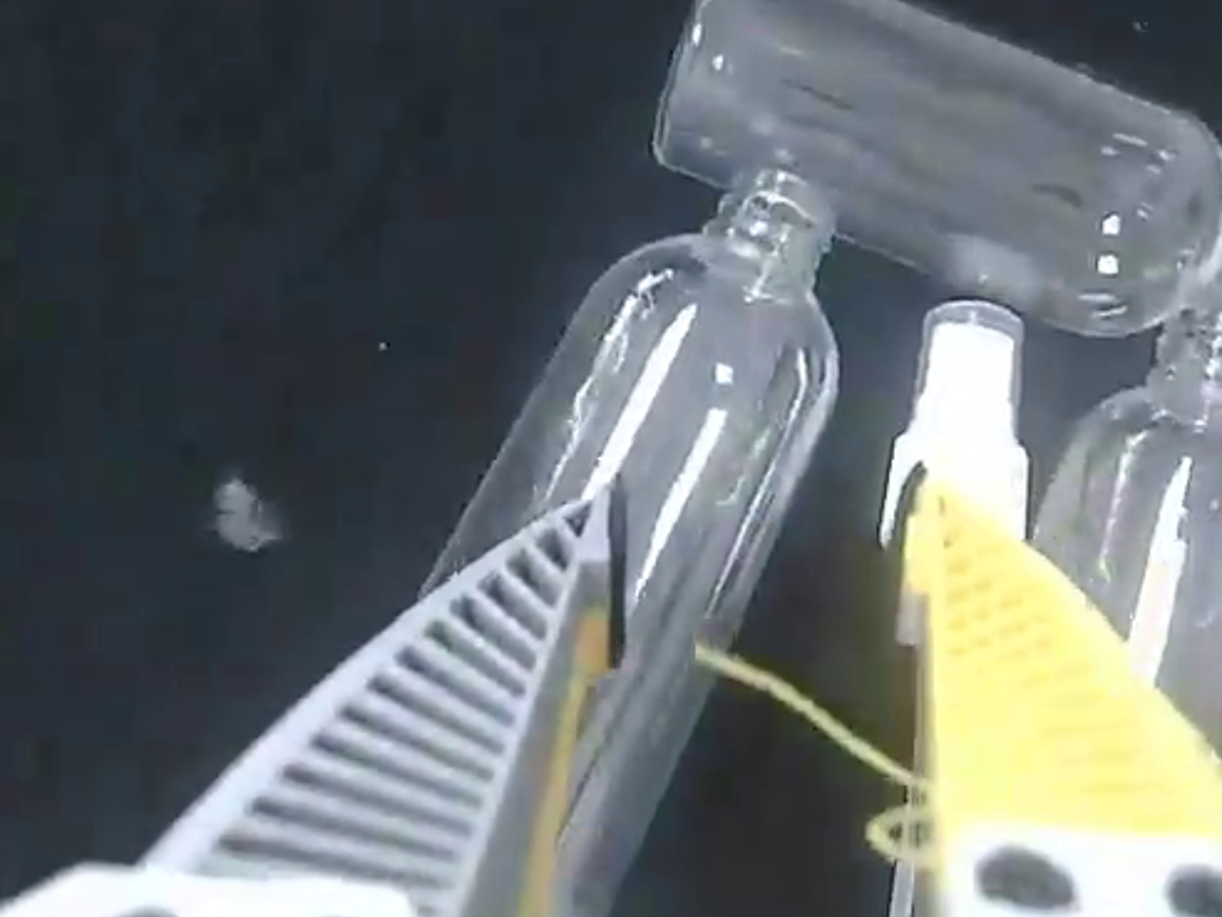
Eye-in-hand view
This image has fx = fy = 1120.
What's the 3D distance the crosswise bottle at (950, 145) to the bare bottle at (664, 418) (centimeters)? Answer: 6.5
How wide does the crosswise bottle at (950, 145) measure (centimeters)? Answer: 3.9
I'd like the distance from the camera to the bare bottle at (664, 418). Use centimeters. Answer: 15.9
What does the crosswise bottle at (950, 145) measure lengthwise (centimeters)? Answer: 9.4
Let me know the depth of the crosswise bottle at (950, 145). Use centimeters. Answer: 18.0
